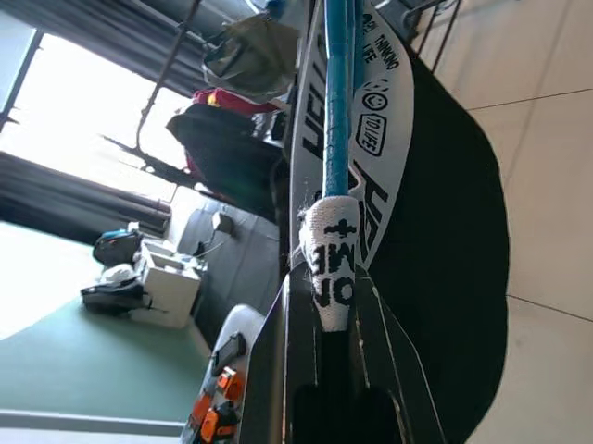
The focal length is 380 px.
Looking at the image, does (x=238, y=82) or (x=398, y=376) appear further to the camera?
(x=238, y=82)

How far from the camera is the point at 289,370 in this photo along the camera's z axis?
66 mm

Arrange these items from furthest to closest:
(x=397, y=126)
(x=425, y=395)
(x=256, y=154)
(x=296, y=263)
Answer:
(x=256, y=154) → (x=397, y=126) → (x=296, y=263) → (x=425, y=395)

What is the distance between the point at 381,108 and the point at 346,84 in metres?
0.05

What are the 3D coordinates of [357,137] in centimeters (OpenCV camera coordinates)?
(2.3, -3.2, 14.5)

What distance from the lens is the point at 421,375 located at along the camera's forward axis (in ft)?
0.22

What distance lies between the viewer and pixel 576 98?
36.43 inches

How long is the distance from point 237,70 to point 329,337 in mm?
1047

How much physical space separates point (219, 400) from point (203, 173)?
68.9 cm

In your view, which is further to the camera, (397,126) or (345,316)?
(397,126)

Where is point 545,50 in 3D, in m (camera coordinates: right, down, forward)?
(0.699, -0.482, 1.045)

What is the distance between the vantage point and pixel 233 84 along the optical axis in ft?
3.40

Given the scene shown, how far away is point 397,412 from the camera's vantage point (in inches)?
2.42

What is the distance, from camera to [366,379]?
0.214ft

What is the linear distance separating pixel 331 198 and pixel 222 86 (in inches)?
41.38

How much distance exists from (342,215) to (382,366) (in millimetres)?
32

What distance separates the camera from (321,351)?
0.243 feet

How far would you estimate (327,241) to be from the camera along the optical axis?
3.21 inches

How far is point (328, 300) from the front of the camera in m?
0.08

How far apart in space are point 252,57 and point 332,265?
1023 millimetres

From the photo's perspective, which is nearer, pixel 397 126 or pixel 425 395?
pixel 425 395

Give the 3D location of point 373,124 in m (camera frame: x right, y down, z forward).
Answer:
(0.030, -0.038, 0.148)

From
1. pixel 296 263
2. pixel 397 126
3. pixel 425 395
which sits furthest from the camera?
pixel 397 126
